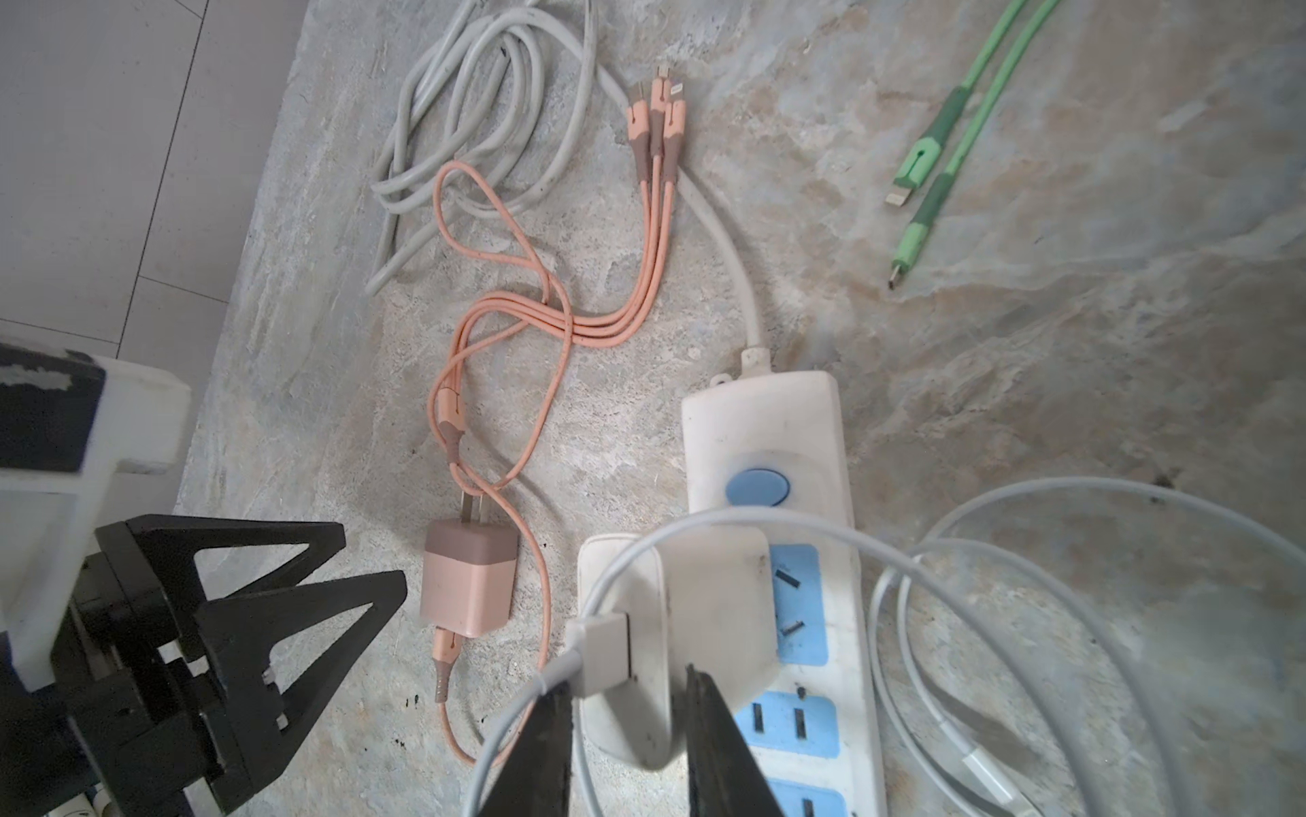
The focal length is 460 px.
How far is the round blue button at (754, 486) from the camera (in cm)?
14.6
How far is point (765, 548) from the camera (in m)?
0.143
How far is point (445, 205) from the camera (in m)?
0.285
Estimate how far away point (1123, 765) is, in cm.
12.7
